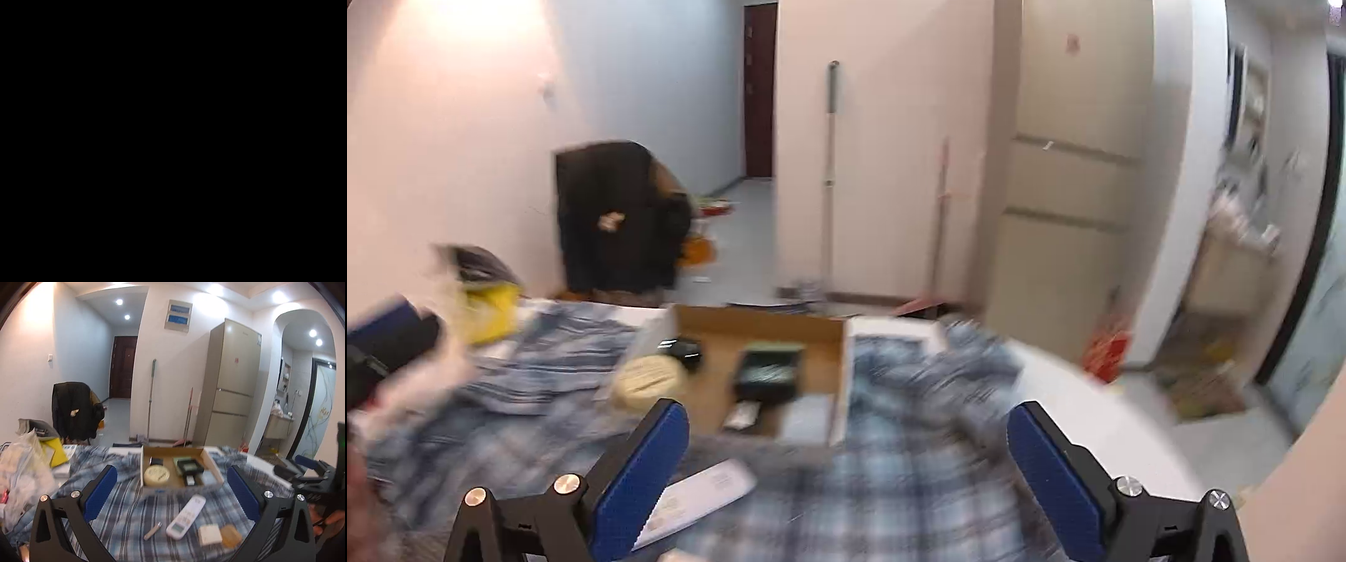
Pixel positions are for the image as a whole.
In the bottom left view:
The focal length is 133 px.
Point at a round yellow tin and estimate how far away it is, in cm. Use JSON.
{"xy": [156, 474], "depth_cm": 33.3}
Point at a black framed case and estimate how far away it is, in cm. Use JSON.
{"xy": [189, 466], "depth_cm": 40.4}
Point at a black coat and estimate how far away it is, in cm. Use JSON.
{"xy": [73, 409], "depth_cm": 111.2}
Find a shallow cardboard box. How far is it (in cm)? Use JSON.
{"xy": [212, 465], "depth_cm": 42.4}
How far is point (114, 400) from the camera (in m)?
3.880
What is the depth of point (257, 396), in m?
1.538
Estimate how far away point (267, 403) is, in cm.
145.6
